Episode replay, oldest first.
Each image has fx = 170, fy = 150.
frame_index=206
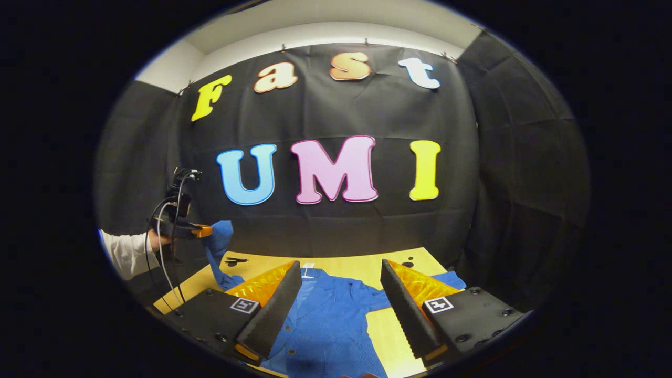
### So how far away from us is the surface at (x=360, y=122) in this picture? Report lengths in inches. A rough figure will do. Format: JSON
{"result_in": 26}

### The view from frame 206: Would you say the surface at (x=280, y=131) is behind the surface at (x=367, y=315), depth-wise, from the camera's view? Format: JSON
{"result": true}

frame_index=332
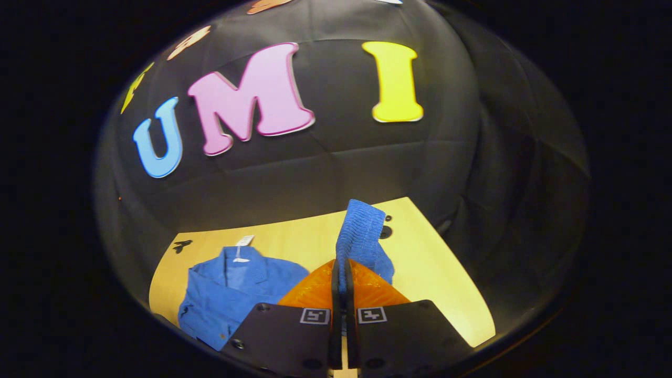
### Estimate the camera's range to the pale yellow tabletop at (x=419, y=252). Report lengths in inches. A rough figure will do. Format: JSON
{"result_in": 13}

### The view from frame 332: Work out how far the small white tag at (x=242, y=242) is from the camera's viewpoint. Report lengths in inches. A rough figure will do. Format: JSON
{"result_in": 18}

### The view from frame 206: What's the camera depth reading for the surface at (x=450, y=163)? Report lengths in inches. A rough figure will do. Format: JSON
{"result_in": 26}

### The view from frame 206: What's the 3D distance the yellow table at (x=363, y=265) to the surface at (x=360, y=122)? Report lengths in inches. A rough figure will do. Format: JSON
{"result_in": 28}

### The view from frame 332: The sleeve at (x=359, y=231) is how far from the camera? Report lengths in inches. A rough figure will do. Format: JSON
{"result_in": 6}

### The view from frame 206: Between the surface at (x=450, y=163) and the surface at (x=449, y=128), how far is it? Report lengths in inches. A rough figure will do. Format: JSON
{"result_in": 8}

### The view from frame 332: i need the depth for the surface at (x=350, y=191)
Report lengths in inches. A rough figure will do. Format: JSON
{"result_in": 20}

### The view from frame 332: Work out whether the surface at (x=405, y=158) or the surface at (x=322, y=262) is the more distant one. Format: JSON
{"result": "surface at (x=405, y=158)"}

